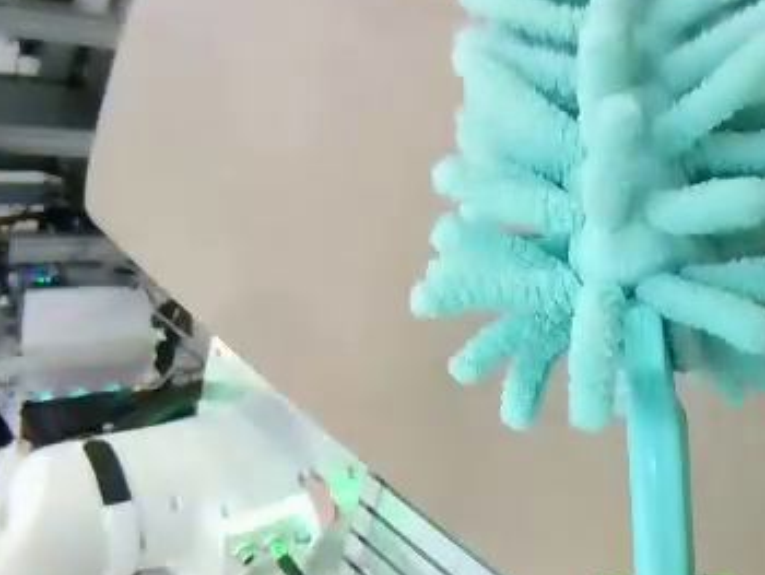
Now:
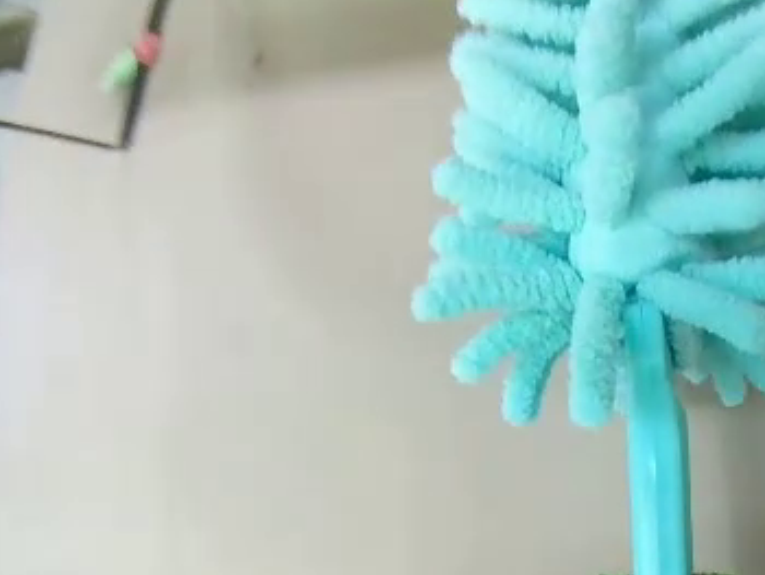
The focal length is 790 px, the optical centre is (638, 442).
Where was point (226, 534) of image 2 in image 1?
[391, 6]
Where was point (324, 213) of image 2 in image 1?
out of view
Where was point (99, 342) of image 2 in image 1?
out of view
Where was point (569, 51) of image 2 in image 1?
moved
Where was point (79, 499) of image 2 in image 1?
[248, 2]
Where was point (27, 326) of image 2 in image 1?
out of view
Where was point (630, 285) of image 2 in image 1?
moved
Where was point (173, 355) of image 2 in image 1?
out of view
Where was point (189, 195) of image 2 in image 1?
out of view
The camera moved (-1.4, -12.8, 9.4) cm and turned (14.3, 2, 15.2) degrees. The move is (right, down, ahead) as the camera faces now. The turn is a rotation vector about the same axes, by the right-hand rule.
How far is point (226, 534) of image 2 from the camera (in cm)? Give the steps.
In image 1: (391, 6)
Lens distortion: too large to triangulate
Depth ≈ 29.4 cm
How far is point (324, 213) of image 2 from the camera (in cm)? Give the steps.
In image 1: out of view, so can't triangulate
Depth ≈ 26.2 cm
